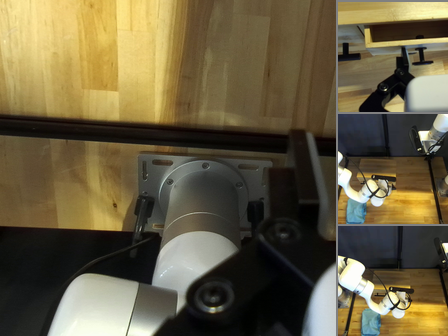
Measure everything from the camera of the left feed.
Prompt: How far off is the black rail @ <96, 128> from whoever took this picture?
Response: 60 cm

Prompt: What depth would a depth sensor at the camera report for the point at <184, 212>?
Response: 50 cm

Prompt: Give me the direct distance from the black rail @ <96, 128> to the point at <202, 321>.
Response: 53 cm

Prompt: Report the depth value at the point at <152, 142>.
Response: 60 cm

Prompt: Give me the range from the camera to the point at <42, 65>.
Response: 59 cm

